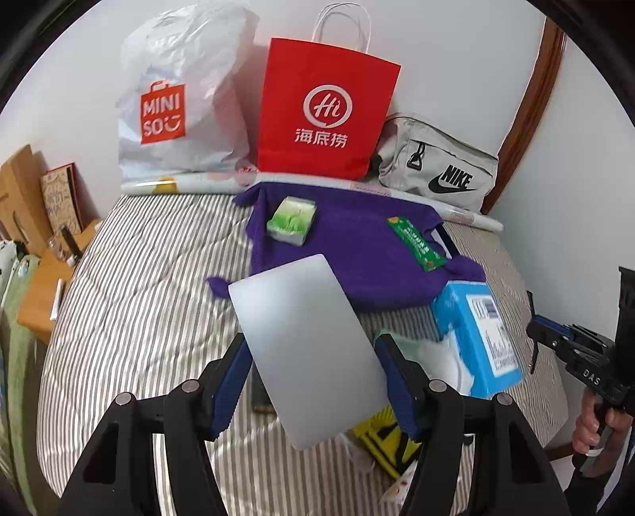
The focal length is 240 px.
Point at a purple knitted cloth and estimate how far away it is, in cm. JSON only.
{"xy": [373, 266], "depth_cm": 34.5}
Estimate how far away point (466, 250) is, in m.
0.444
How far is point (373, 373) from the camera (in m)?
0.100
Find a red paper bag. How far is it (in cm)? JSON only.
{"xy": [325, 95], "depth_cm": 33.1}
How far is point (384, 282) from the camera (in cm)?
32.8
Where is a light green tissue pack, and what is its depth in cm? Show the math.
Location: (289, 224)
Edges: (274, 213), (310, 226)
Span in pixels = √((310 − 274)² + (226 − 213)²) = 38 px
Actual span ≈ 5.4 cm
Depth = focal length × actual span / span in pixels = 240 × 5.4 / 38 = 34.1 cm
